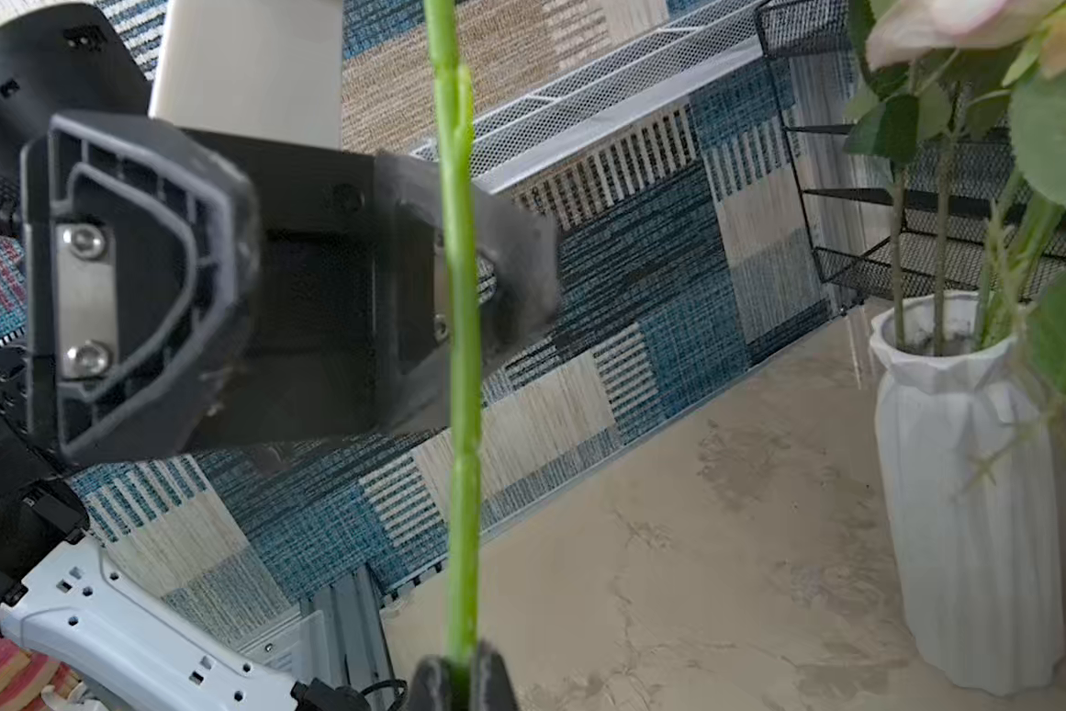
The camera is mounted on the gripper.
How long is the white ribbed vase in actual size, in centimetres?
23.8 centimeters.
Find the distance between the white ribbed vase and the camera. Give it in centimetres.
33.9 centimeters.
